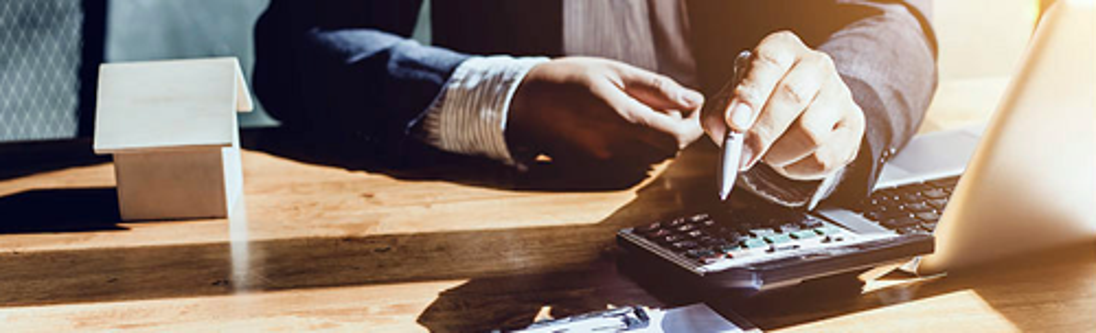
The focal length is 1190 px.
Question: Could you estimate how far the white model house is from the camera?
Answer: 99.1 centimetres

Question: Please compute the straight-line distance between the white model house near 172,136 and the black calculator near 792,239.
Answer: 51.8 centimetres

Question: Depth estimate for the black calculator, please.
Answer: 82.6 centimetres

Question: Range to the white stylus pen near 733,136?
Answer: 78.7 centimetres

Question: need distance the white stylus pen near 733,136 to point 180,161
Answer: 48.8 centimetres

Question: Between point 1007,161 and point 1062,187, how far is it?
Answer: 6.3 centimetres

Question: Which has the larger depth value, point 1007,161 or point 180,161?
Answer: Point 180,161

